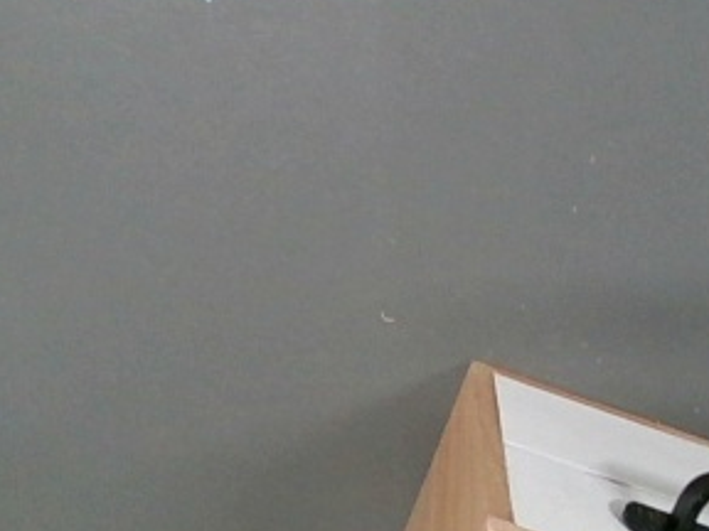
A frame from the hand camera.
Operator: What's the camera's distance to point (230,30)?
Robot: 0.531 m
Operator: Compute the norm of the vector from point (1,45) to point (400,178).
Robot: 0.235 m
Operator: what is distance of point (1,45) to the camera
Robot: 0.545 m
Operator: Estimate how far from the lens point (400,178) is.
Robot: 0.540 m
Operator: Find the depth of point (473,291).
Robot: 0.550 m
Operator: Point (619,15) and point (230,30): distance?
Robot: 0.212 m
Operator: In this picture, how far from the camera is point (683,308)?
Robot: 0.541 m
Operator: Depth to point (619,15), please.
Robot: 0.511 m
